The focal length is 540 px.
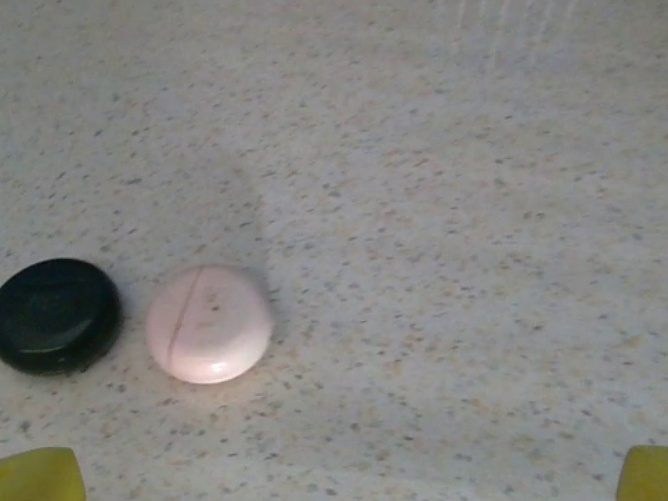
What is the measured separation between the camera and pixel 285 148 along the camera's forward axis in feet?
0.963

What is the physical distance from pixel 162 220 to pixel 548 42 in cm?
27.8

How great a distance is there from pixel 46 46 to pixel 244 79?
13.6 centimetres

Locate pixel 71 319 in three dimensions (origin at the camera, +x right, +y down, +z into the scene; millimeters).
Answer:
(-99, 26, 203)

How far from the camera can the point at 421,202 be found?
26.8 centimetres

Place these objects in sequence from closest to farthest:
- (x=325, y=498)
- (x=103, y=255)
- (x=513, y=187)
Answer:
1. (x=325, y=498)
2. (x=103, y=255)
3. (x=513, y=187)

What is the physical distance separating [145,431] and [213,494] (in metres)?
0.035

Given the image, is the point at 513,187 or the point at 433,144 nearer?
the point at 513,187

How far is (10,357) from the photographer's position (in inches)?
7.75

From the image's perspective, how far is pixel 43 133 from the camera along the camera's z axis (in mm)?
300

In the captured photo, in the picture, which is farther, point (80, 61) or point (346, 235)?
point (80, 61)

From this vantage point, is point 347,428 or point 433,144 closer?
point 347,428

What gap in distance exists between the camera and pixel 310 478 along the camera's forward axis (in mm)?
184

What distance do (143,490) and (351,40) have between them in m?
0.295

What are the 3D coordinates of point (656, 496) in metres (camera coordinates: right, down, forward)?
(0.050, 0.038, 0.081)

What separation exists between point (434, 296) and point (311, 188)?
0.085 metres

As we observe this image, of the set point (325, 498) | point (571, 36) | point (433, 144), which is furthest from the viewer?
point (571, 36)

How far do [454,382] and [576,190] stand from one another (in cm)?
13.1

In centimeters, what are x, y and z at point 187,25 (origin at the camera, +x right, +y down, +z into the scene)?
(-9.9, -15.2, 37.2)

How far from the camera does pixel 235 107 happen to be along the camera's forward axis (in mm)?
316

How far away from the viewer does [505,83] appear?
0.334 metres

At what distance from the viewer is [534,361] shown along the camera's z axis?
8.39 inches

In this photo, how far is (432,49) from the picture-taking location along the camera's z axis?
357 mm
